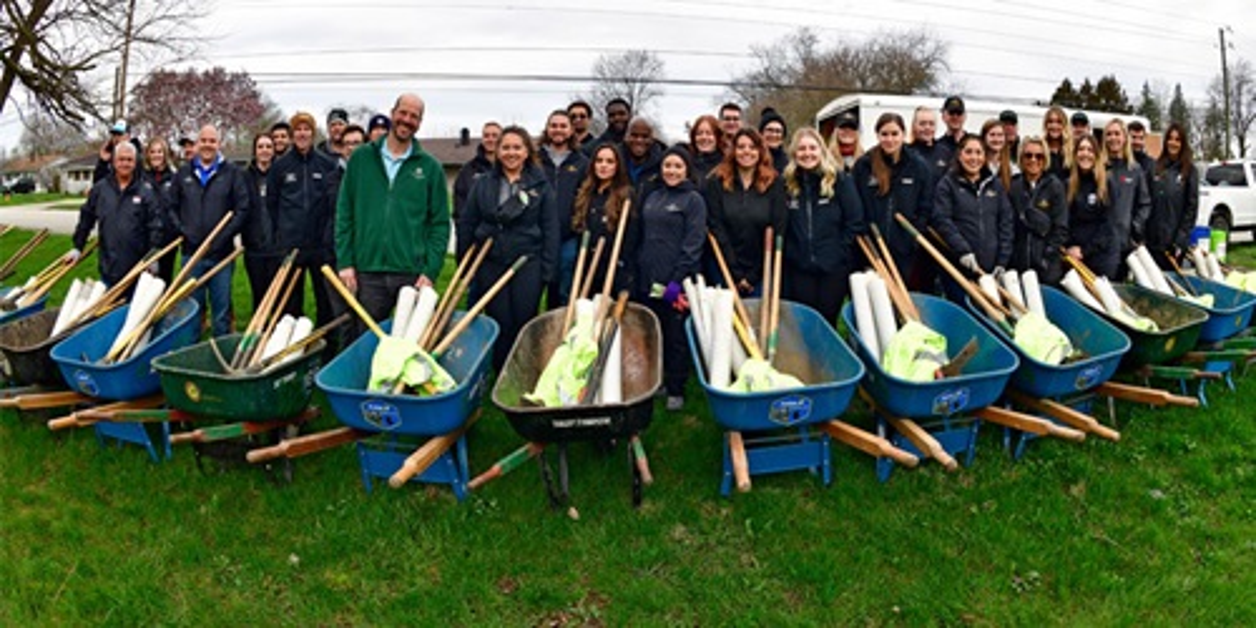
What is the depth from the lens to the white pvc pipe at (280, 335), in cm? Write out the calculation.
Edge pixels: (287, 314), (262, 361)
Physical size parallel to the image plane ≈ 28.8 cm
Apparent size = sqrt((287 - 262)^2 + (361 - 314)^2) = 53 px
Focal length ≈ 870 px
Distance = focal length * physical size / apparent size = 870 * 28.8 / 53 = 472.8 cm
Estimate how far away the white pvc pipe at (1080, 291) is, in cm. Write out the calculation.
Edge pixels: (1066, 274), (1106, 312)
Physical size parallel to the image plane ≈ 33.7 cm
Apparent size = sqrt((1106 - 1066)^2 + (312 - 274)^2) = 55 px
Distance = focal length * physical size / apparent size = 870 * 33.7 / 55 = 533.1 cm
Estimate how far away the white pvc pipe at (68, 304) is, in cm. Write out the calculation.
Edge pixels: (79, 278), (51, 337)
Physical size parallel to the image plane ≈ 40.3 cm
Apparent size = sqrt((79 - 51)^2 + (337 - 278)^2) = 65 px
Distance = focal length * physical size / apparent size = 870 * 40.3 / 65 = 539.4 cm
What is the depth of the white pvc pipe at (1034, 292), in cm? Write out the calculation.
Edge pixels: (1029, 270), (1036, 314)
Physical size parallel to the image plane ≈ 26.0 cm
Apparent size = sqrt((1036 - 1029)^2 + (314 - 270)^2) = 45 px
Distance = focal length * physical size / apparent size = 870 * 26.0 / 45 = 502.7 cm
